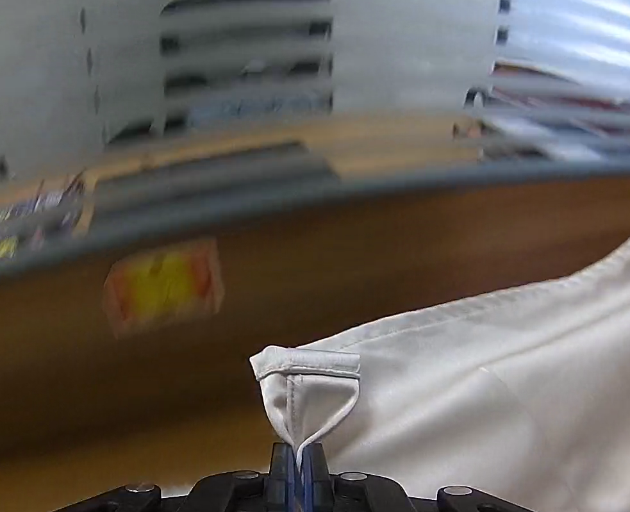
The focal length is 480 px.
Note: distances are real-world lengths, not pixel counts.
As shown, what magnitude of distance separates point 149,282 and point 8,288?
0.081 m

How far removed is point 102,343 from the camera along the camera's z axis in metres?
0.257

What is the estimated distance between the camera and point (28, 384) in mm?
248

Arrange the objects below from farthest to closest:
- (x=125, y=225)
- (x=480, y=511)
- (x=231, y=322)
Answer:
1. (x=231, y=322)
2. (x=125, y=225)
3. (x=480, y=511)

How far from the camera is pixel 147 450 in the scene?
267 millimetres

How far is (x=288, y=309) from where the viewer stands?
29.4cm

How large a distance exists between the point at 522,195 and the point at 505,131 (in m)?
0.049

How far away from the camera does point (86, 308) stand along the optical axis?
246 mm

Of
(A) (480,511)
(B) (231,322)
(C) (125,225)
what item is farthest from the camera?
(B) (231,322)

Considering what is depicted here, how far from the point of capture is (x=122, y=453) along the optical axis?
10.38 inches

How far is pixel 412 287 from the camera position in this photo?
0.320 metres

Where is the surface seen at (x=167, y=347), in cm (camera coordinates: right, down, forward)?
(-8.8, 5.3, 27.5)

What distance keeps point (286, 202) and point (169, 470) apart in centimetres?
17.0

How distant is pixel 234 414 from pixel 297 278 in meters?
0.098

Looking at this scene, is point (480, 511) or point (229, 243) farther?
point (229, 243)

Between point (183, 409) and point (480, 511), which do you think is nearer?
point (480, 511)

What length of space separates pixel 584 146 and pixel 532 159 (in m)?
0.069

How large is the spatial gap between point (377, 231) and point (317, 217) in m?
0.041

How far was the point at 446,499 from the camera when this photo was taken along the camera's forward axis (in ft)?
0.271

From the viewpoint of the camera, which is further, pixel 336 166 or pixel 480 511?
pixel 336 166

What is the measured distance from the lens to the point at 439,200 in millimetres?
297

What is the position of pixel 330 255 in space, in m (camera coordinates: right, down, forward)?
(0.009, 0.000, 0.287)

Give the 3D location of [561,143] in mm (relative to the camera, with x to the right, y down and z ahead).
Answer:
(191, -94, 334)
